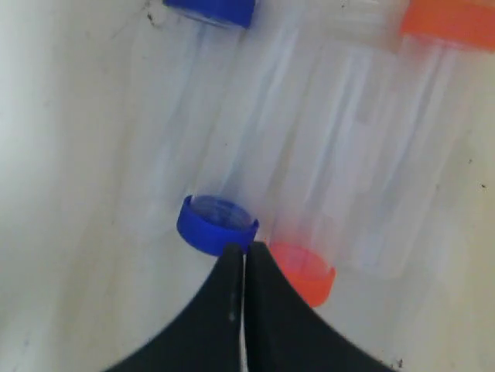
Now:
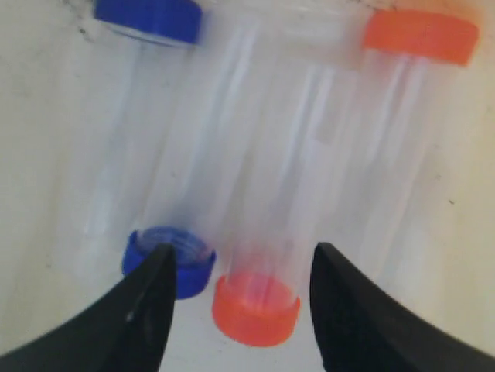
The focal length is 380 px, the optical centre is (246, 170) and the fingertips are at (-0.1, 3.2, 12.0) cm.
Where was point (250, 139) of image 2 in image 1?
[294, 118]
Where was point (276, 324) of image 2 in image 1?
[312, 287]
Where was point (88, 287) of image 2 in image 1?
[147, 245]
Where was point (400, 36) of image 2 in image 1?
[436, 21]
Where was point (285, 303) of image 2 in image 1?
[320, 273]
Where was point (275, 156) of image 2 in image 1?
[316, 135]
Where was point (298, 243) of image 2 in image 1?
[333, 220]
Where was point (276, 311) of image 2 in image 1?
[313, 279]
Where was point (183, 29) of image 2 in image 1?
[241, 12]
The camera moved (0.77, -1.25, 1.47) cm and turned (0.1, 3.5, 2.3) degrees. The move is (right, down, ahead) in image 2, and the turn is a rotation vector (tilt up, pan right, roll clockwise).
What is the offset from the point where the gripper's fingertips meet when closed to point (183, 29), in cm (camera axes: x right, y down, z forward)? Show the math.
Same point in image 1: (241, 12)
Lens distortion: small
Without the rotation = (241, 12) rotated by (-0.1, -3.5, -2.3) degrees = (211, 13)
Parallax in x = 211 - 183 = 28 px
Pixels from centre = 211 - 246 = -35 px
Depth = (focal length * move right - pixels from centre * move ahead) / parallax = (380 * 0.77 - (-35) * 1.47) / 28 = (292.6 - (-51.45)) / 28 = 344.05 / 28 = 12.3 cm
Right of the camera = (x - centre x) * depth / focal length = (183 - 246) * 12.3 / 380 = -2.0 cm
Down from the camera = (y - centre y) * depth / focal length = (29 - 170) * 12.3 / 380 = -4.6 cm
From the fingertips = (right, down, depth) - fingertips = (-2.0, -4.6, 12.3) - (-0.1, 3.2, 12.0) = (-1.9, -7.8, 0.3) cm
If I closed now, would that point be between the fingertips? no
